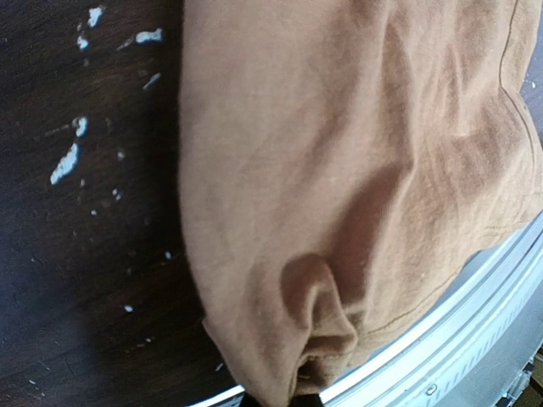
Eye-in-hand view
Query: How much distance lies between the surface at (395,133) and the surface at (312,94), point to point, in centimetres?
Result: 3.4 centimetres
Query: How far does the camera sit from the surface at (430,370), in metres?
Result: 0.151 metres
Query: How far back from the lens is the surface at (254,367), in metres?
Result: 0.082 metres
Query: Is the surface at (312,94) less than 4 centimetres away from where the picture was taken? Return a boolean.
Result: false
